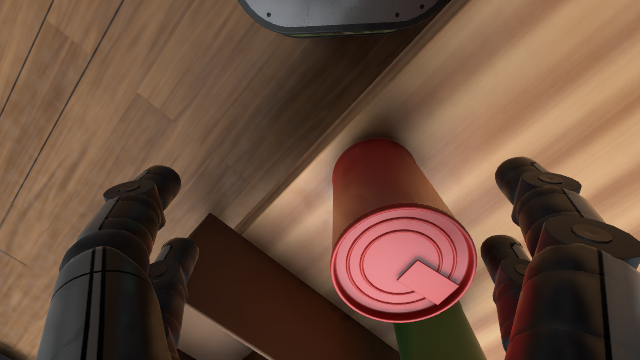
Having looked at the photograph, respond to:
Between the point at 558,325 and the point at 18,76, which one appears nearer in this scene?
the point at 558,325

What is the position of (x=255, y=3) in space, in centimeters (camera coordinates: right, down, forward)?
(-13.0, -35.6, 60.9)

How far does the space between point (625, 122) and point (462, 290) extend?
0.570 ft

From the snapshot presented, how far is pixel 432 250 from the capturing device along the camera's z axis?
12.8 cm

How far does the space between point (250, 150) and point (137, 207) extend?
3.042ft

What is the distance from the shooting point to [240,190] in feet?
3.476

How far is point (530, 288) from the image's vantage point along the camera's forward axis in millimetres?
60

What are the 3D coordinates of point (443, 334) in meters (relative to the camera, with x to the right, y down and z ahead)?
(0.087, 0.109, 0.214)

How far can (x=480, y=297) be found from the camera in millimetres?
259

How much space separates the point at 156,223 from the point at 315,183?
0.445 ft

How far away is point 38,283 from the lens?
1.279 m

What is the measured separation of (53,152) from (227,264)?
119.3 cm

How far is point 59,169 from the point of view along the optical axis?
41.72 inches

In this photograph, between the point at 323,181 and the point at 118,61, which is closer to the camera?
the point at 323,181

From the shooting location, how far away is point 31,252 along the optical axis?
1.214m

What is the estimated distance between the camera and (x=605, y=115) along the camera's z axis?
195mm

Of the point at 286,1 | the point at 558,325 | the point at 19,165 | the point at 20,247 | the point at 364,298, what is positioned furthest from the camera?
the point at 20,247

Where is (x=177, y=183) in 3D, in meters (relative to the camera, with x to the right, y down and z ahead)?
(-0.060, 0.001, 0.127)

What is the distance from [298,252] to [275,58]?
2.512 ft

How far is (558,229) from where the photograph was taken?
2.80 inches

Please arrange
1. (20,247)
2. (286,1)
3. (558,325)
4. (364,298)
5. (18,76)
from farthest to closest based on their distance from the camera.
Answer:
(20,247), (18,76), (286,1), (364,298), (558,325)

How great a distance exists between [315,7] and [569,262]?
0.659 m
